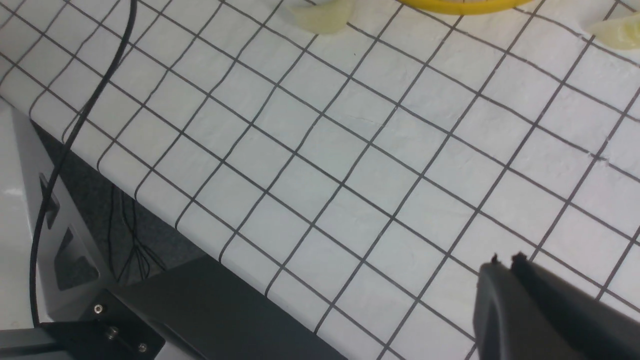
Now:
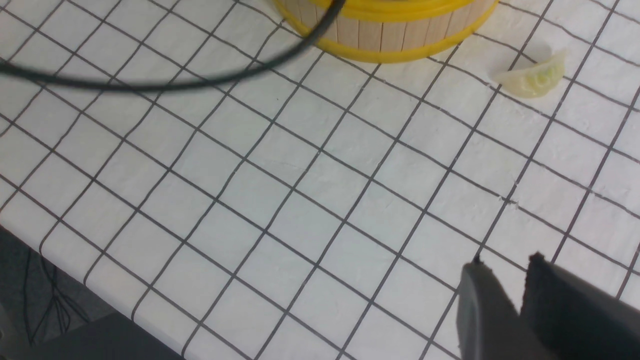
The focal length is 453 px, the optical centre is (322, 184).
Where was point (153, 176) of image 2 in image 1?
[237, 130]
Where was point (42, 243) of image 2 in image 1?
[137, 190]
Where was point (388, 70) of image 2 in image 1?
[471, 22]
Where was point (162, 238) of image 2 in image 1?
[246, 188]
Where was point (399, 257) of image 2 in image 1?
[478, 212]
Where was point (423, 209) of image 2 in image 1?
[505, 165]
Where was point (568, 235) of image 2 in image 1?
out of view
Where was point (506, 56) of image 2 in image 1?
[602, 4]
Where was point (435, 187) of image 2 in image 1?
[518, 142]
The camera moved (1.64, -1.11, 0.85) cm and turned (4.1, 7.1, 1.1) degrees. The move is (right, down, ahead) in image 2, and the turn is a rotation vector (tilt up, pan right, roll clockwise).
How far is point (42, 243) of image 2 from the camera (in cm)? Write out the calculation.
Same point in image 1: (137, 190)
Lens distortion: small
Without the rotation = (137, 190) rotated by (-4.1, -7.1, -1.1) degrees = (67, 228)
Disparity in x = 67 − 42 = 25 px
Pixels from centre = 67 − 322 = -255 px
Depth = (focal length × move right − pixels from centre × move ahead) / disparity = (453 × 1.64 − (-255) × 0.85) / 25 = (742.92 − (-216.75)) / 25 = 959.67 / 25 = 38.4 cm
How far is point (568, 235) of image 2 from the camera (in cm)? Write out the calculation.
Same point in image 1: out of view, so can't triangulate
Depth ≈ 33.7 cm
